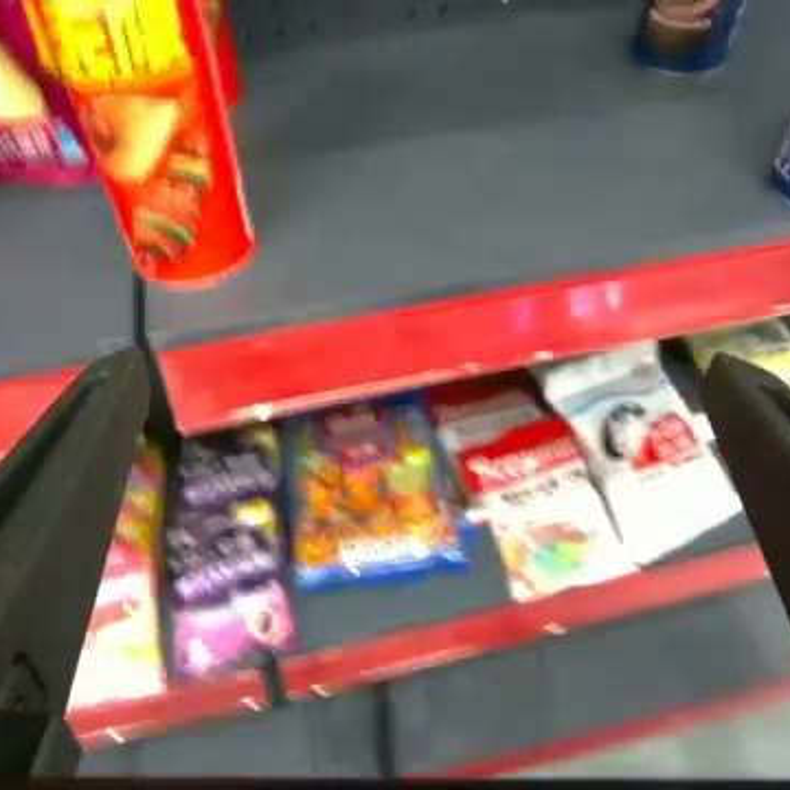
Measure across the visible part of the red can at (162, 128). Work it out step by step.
True span ≈ 6.2 cm
Edge pixels: (90, 149), (229, 110)
Span in the image = √((229 − 90)² + (149 − 110)²) = 144 px
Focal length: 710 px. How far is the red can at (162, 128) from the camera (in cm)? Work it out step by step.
Depth = focal length × true span / span in the image = 710 × 6.2 / 144 = 30.6 cm
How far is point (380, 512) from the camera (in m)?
0.69
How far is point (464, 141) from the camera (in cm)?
42.6
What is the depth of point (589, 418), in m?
0.74
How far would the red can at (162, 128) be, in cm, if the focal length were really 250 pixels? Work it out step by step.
Depth = focal length × true span / span in the image = 250 × 6.2 / 144 = 10.8 cm
